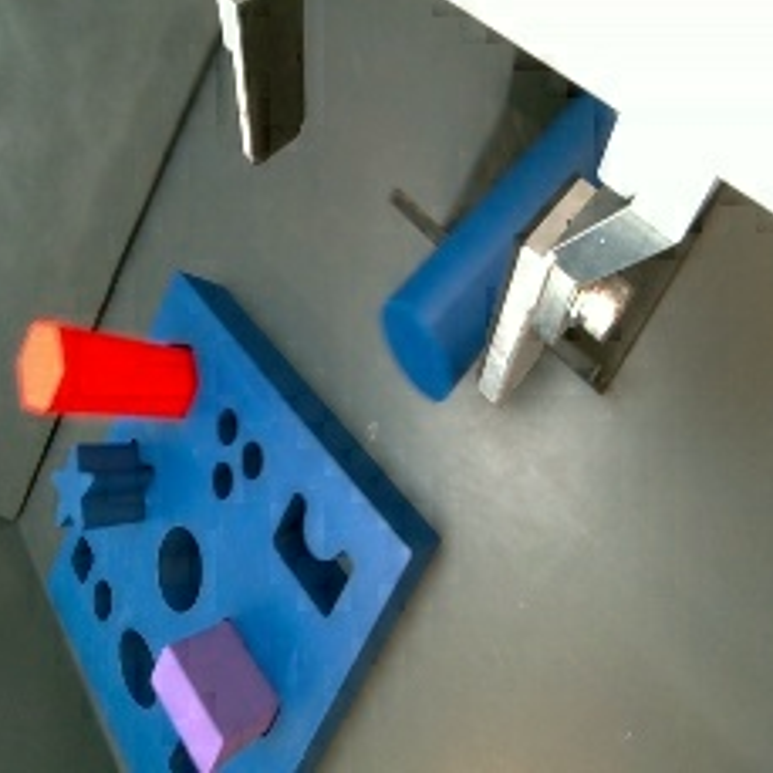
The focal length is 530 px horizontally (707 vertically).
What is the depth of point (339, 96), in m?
0.389
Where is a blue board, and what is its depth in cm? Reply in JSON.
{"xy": [261, 514], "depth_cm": 32.9}
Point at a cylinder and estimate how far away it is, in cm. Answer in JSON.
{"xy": [62, 369], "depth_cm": 28.0}
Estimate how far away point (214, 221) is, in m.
0.439
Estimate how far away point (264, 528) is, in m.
0.327
